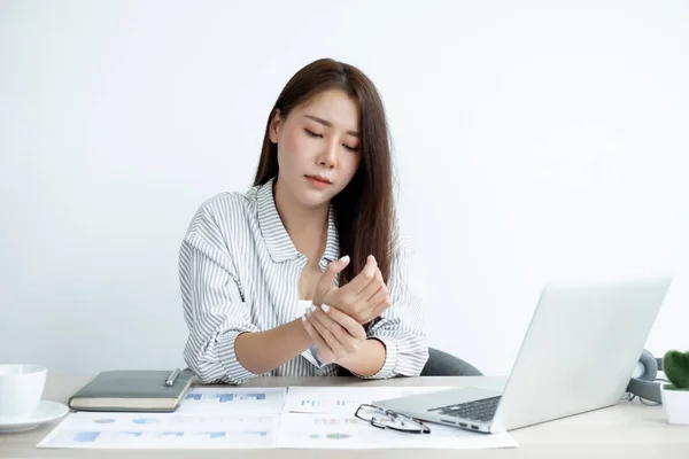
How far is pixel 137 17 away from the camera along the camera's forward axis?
8.73 ft

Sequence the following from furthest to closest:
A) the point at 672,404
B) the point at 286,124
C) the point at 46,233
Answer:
the point at 46,233 > the point at 286,124 > the point at 672,404

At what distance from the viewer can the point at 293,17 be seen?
275 cm

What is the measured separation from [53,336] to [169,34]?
1104 millimetres

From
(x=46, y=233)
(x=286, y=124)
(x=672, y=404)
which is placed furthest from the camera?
(x=46, y=233)

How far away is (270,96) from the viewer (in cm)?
273

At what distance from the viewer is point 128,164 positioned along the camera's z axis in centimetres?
266

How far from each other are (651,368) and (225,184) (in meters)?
1.62

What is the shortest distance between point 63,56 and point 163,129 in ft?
1.34

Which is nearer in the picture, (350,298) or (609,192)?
(350,298)

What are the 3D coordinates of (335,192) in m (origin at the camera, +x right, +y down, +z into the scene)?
(-0.02, -0.09, 1.94)

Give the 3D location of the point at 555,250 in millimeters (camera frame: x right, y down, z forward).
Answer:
(781, 79, 2908)

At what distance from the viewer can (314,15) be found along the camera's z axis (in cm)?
276

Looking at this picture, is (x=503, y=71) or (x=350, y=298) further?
(x=503, y=71)

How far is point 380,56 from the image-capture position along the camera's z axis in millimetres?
2799

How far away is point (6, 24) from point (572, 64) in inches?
78.2

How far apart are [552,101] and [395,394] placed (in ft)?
5.68

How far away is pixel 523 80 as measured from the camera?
9.41 ft

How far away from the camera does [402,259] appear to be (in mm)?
2010

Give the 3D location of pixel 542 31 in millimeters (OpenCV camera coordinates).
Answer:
(726, -726, 2877)

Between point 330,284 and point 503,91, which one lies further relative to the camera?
point 503,91

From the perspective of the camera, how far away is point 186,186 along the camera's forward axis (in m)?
2.69

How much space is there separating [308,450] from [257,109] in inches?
71.4
